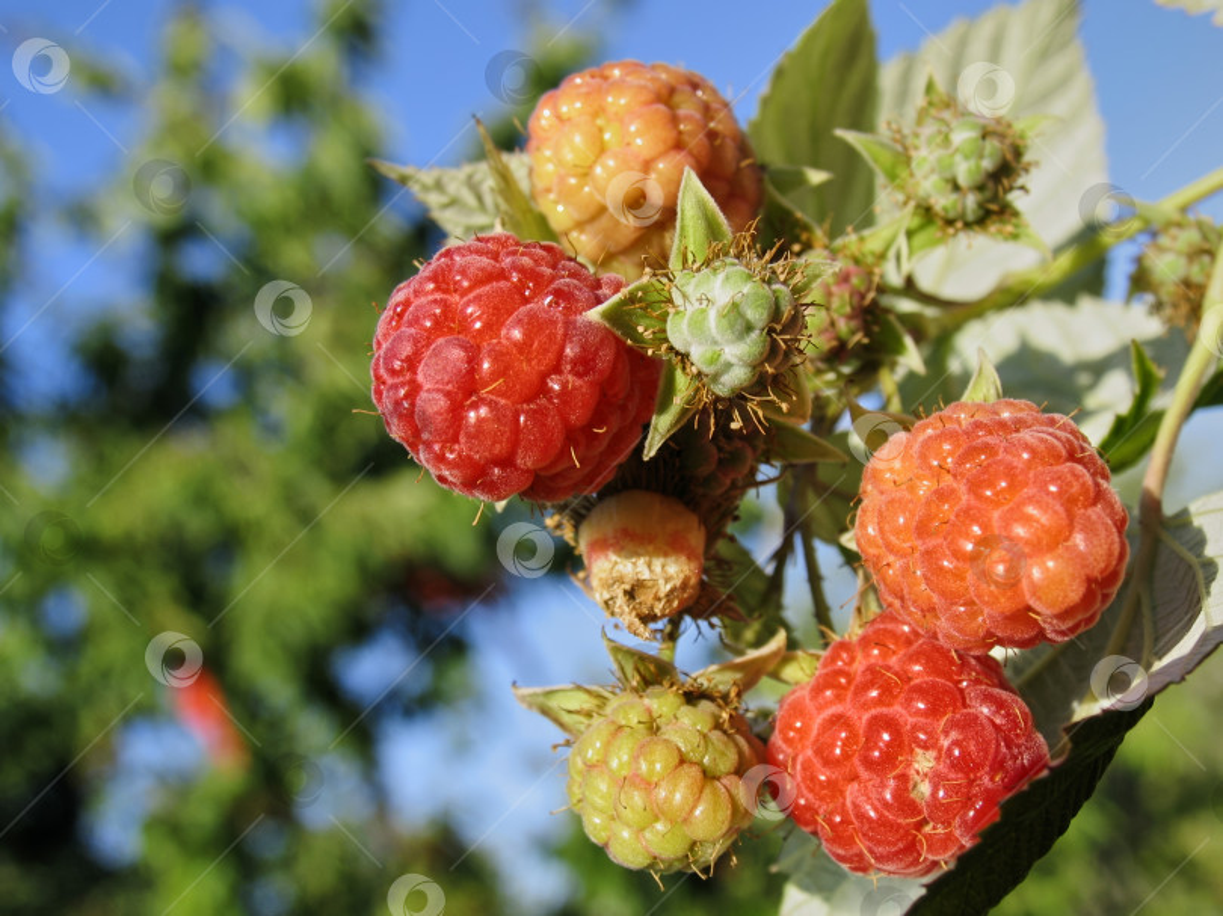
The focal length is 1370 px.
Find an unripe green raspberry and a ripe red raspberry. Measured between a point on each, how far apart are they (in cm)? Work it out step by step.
Unripe green raspberry: at (663, 779), depth: about 10.0 cm
Ripe red raspberry: at (511, 373), depth: about 9.2 cm
Difference in the image plane: about 3.1 cm
Depth difference = 10.0 - 9.2 = 0.8 cm
Total distance = sqrt(difference in the image plane^2 + depth difference^2) = sqrt(3.1^2 + 0.8^2) = 3.2 cm
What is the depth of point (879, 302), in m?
0.123
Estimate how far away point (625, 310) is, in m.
0.094
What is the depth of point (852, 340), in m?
0.119
